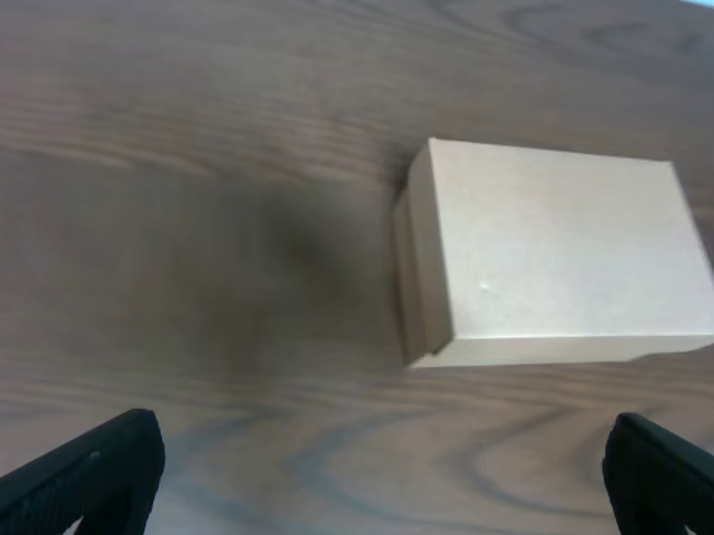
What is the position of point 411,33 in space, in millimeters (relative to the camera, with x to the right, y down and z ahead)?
(57, -244, 500)

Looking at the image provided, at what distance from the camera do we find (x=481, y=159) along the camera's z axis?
12.34 inches

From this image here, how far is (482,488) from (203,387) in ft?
0.676

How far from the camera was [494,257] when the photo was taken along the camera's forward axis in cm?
28.5

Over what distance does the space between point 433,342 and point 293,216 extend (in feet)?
0.539

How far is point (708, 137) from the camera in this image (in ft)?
1.755

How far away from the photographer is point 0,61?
1.291ft

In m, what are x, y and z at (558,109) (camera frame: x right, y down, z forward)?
(0.214, -0.168, 0.501)

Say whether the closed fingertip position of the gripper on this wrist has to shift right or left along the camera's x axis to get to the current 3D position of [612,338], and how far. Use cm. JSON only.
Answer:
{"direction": "right", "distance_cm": 15.3}

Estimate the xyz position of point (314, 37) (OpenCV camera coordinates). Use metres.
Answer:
(-0.041, -0.223, 0.470)

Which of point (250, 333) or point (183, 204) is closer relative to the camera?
point (250, 333)

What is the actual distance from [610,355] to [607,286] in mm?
85

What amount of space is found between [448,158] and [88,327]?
0.862 ft

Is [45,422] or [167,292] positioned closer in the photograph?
[45,422]

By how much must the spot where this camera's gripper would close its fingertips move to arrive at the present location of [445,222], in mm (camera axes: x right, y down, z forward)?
(50, -61, 192)

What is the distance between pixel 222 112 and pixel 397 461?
12.35 inches

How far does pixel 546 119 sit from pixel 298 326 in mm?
338

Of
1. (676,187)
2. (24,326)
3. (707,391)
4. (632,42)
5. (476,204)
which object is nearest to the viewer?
(476,204)

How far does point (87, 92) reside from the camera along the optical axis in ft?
1.306

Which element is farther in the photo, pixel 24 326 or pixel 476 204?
pixel 24 326

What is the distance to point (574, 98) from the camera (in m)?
0.514

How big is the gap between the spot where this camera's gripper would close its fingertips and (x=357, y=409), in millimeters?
255

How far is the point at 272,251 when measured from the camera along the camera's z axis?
0.375m

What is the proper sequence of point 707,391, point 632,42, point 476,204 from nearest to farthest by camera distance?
1. point 476,204
2. point 707,391
3. point 632,42

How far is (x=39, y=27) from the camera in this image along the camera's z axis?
413 mm

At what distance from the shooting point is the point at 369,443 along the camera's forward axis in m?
0.333

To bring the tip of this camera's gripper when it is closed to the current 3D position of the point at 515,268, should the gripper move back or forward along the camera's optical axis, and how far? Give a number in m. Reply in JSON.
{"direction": "forward", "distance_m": 0.190}
